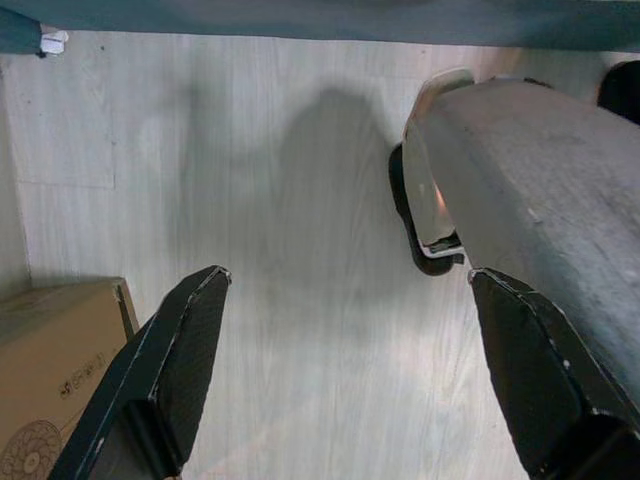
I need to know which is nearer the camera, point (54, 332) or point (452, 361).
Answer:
That's point (54, 332).
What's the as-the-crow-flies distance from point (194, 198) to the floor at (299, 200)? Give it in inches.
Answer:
They're about 6.2 inches apart.
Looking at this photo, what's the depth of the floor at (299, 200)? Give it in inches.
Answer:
Looks like 23.6 inches.
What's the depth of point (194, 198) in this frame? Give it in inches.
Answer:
The camera is 23.9 inches from point (194, 198).
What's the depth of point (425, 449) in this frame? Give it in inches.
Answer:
I'd say 26.4 inches.
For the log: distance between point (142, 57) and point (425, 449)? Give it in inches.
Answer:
My estimate is 29.1 inches.
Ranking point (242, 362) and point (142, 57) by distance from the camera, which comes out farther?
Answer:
The farther one is point (242, 362).
